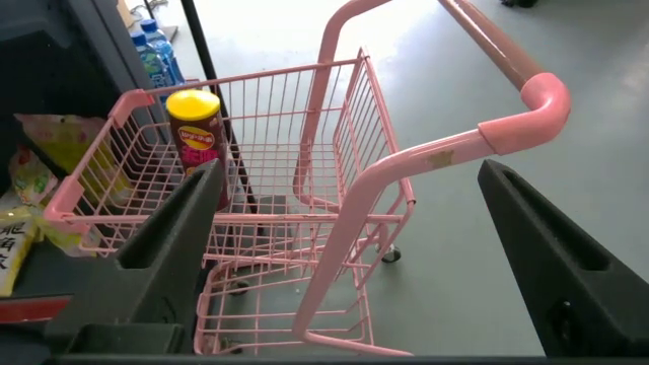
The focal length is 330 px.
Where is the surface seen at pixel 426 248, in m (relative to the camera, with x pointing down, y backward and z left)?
(0.208, -1.018, -0.315)

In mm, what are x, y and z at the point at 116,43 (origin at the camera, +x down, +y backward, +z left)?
(-222, -531, 333)

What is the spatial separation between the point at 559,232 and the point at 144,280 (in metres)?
0.102

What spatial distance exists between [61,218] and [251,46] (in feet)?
6.215

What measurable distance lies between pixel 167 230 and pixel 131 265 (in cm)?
1.4

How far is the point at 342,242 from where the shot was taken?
0.335m

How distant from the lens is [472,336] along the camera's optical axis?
85.7cm

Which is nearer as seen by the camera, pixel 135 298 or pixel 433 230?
pixel 135 298

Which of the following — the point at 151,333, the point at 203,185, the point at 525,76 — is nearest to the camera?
the point at 151,333

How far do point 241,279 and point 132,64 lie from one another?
589mm

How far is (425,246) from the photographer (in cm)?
102.0

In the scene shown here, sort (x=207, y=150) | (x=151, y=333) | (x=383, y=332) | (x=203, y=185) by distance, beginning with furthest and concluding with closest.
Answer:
(x=383, y=332) → (x=207, y=150) → (x=203, y=185) → (x=151, y=333)

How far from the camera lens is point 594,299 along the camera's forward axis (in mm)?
68

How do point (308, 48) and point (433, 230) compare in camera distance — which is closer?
point (433, 230)

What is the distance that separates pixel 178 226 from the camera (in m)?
0.088

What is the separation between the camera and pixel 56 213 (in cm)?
36.7

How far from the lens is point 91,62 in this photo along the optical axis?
499 mm

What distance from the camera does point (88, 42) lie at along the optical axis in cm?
47.7

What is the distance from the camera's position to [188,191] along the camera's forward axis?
10.5cm

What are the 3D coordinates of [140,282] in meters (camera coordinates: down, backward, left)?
(0.022, -0.072, 0.040)

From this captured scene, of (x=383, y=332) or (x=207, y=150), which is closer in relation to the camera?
(x=207, y=150)

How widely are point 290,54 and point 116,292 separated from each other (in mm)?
2058

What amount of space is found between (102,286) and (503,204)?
110mm
